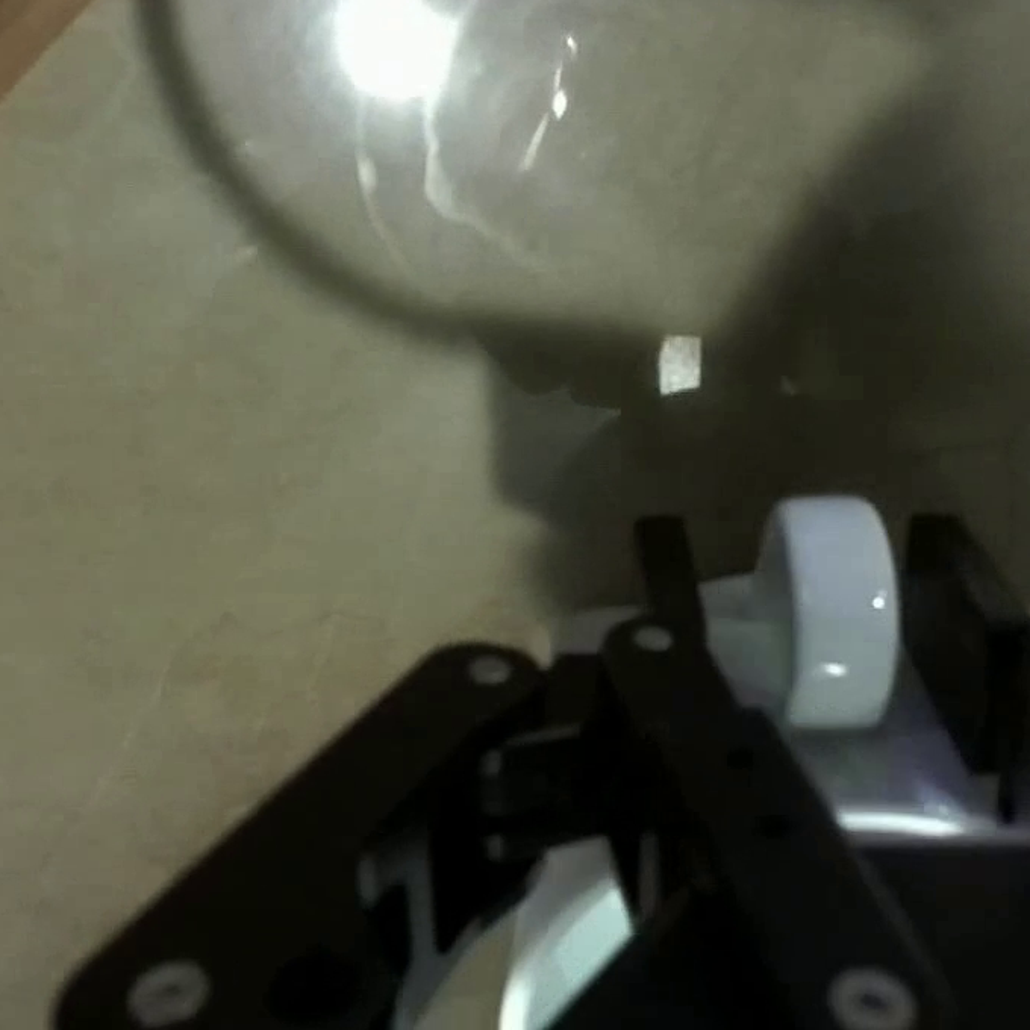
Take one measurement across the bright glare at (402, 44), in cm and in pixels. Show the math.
Actual span ≈ 1.7 cm
Edge pixels: (335, 44), (455, 44)
Span in the image = 455 - 335 = 120 px
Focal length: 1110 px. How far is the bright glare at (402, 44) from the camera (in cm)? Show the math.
Depth = focal length × actual span / span in the image = 1110 × 1.7 / 120 = 15.7 cm
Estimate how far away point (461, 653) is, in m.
0.121
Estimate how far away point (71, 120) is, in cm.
16.7
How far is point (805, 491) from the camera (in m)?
0.195
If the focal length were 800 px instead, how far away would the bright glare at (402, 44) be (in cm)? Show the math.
Depth = focal length × actual span / span in the image = 800 × 1.7 / 120 = 11.3 cm
